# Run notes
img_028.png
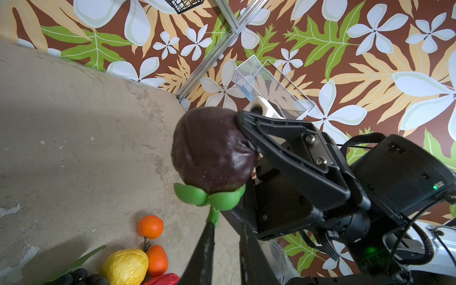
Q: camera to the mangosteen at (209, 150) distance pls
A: It's about 90 mm away.
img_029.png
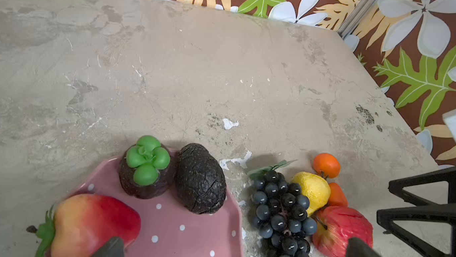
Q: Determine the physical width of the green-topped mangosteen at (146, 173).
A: The green-topped mangosteen at (146, 173): about 59 mm.
